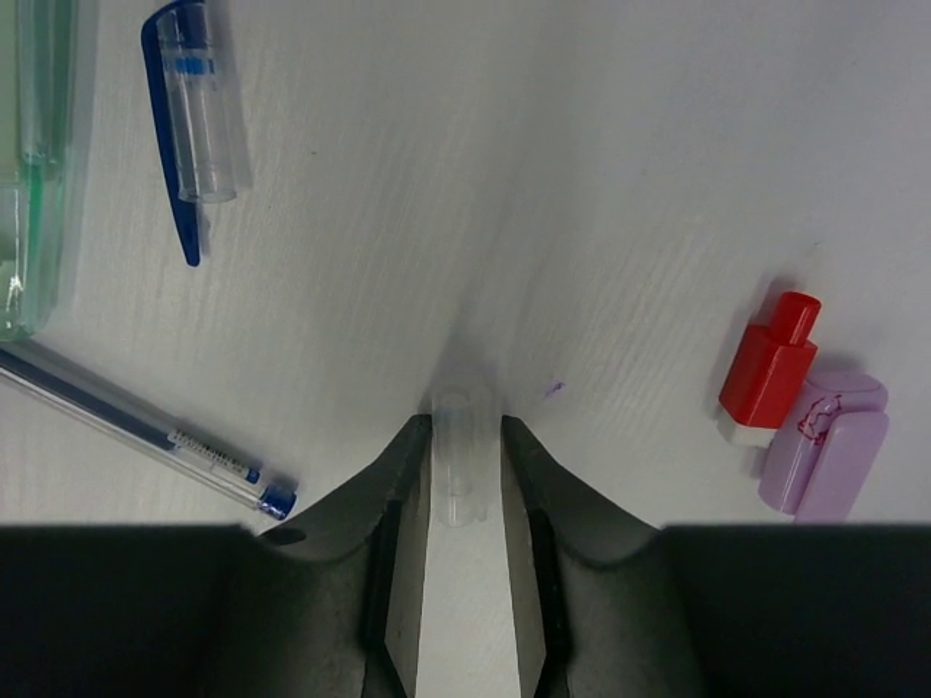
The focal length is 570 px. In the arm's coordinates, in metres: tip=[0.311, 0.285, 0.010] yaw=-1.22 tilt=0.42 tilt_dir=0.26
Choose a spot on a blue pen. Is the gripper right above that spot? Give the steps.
Blue pen: pixel (150, 432)
Where the gripper would land: (464, 425)
Offset right in the picture ≈ -0.080 m
Offset up in the picture ≈ 0.004 m
Picture right, in the arm's axes = (cos(yaw), sin(yaw)) = (cos(-1.22), sin(-1.22)) = (0.344, -0.939)
Picture up, in the arm's axes = (-sin(yaw), cos(yaw)) = (0.939, 0.344)
Move = offset right × picture right + offset up × picture up = -0.080 × (0.344, -0.939) + 0.004 × (0.939, 0.344) = (-0.024, 0.076) m
New position = tip + move = (0.311, 0.285) + (-0.024, 0.076) = (0.287, 0.361) m
Length of the move = √((-0.024)² + 0.076²) = 0.080 m
Lined up (within 0.02 m)? 0.080 ≥ 0.02, so no
